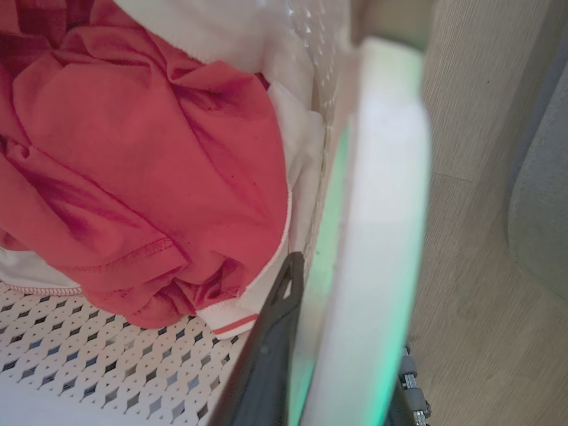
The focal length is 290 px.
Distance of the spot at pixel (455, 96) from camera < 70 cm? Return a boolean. true
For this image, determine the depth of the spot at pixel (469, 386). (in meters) 0.431 m
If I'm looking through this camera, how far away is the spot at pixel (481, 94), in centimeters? 33.6 cm
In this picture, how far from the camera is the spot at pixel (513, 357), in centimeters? 40.9 cm
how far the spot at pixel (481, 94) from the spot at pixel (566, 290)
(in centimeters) 26.5 cm
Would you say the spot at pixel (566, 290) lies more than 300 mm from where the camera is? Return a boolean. false
